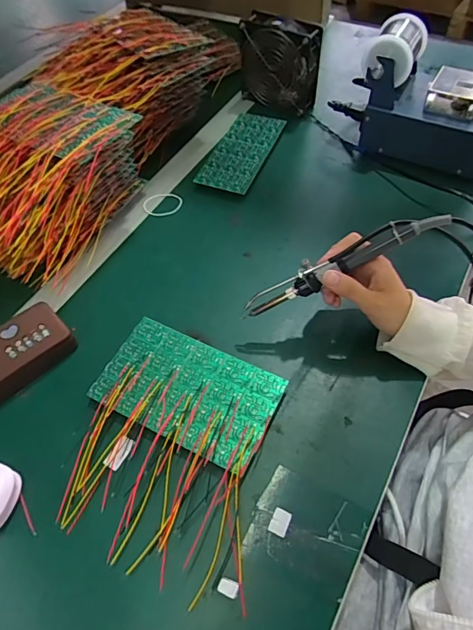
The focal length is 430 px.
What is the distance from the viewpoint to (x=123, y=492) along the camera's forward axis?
1.248 feet

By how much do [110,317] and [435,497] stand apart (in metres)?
0.387

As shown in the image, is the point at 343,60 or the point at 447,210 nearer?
the point at 447,210

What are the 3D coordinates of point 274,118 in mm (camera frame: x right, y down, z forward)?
(59, -302, 660)

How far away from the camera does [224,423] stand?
40.5 centimetres

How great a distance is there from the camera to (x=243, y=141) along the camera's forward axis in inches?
25.17

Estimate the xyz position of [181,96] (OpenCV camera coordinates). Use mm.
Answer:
(-79, -317, 624)

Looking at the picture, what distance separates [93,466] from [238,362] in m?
0.168

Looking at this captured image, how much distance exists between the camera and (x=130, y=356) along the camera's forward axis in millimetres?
449

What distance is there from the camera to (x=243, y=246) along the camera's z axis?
54.1 centimetres

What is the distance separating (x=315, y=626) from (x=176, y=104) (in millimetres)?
642

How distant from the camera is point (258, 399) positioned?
0.417 m

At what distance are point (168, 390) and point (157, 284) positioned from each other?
0.474ft

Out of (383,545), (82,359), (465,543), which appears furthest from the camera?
(82,359)

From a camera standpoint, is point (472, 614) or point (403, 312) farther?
point (403, 312)

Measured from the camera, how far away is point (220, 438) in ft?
1.304

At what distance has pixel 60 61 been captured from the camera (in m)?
0.553

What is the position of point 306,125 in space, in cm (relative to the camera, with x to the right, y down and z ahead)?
(10.8, -29.2, 66.3)

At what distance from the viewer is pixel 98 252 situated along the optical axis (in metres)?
0.557

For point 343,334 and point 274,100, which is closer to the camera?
point 343,334

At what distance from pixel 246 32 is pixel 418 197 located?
355mm

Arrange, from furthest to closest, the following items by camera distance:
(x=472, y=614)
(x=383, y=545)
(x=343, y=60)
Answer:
(x=343, y=60)
(x=383, y=545)
(x=472, y=614)

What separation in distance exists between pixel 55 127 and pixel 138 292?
204 millimetres
